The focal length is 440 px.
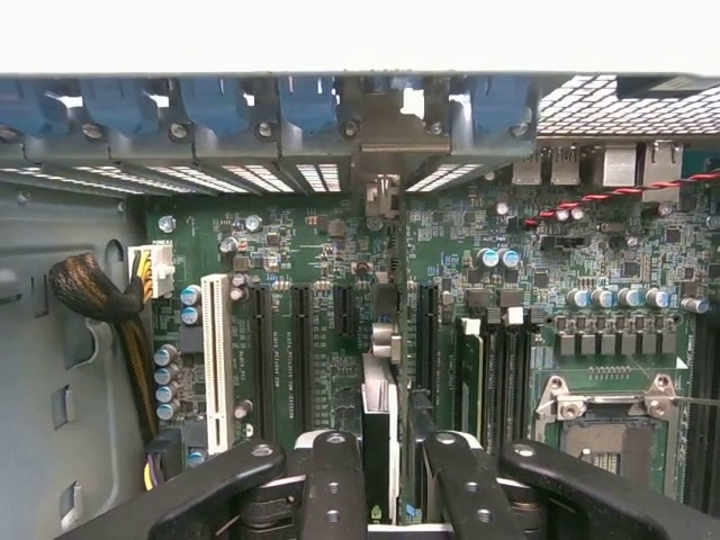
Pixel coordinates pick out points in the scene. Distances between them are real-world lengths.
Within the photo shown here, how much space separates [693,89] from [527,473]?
85mm

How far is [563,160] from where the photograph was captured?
0.20 meters

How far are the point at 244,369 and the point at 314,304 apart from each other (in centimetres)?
4.8

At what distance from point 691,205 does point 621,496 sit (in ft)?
0.64

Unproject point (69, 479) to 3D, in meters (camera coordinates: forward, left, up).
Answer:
(0.166, 0.109, -0.077)

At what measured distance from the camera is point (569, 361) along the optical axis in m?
0.23

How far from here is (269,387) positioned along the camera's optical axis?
0.22 metres

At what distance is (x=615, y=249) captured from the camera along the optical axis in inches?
8.63

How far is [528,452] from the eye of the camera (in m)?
0.10

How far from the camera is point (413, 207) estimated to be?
21.6 cm

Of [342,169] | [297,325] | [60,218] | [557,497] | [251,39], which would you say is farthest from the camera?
[297,325]

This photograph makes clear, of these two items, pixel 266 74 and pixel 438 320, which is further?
pixel 438 320

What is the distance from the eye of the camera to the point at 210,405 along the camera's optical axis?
0.21 meters

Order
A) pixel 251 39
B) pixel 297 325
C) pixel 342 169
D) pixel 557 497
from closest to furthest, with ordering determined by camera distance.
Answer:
pixel 251 39, pixel 557 497, pixel 342 169, pixel 297 325

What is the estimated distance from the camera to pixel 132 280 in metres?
0.18

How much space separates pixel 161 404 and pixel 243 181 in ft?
0.42

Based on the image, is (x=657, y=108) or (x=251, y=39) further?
(x=657, y=108)

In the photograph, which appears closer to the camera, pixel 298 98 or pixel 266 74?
pixel 266 74

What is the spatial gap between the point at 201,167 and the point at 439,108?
0.07 metres

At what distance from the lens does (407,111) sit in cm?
10.6

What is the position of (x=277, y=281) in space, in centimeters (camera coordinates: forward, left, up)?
(21.7, 4.0, -0.3)

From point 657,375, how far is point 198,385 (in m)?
0.23

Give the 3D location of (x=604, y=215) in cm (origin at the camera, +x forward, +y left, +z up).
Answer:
(21.8, -12.2, 3.0)
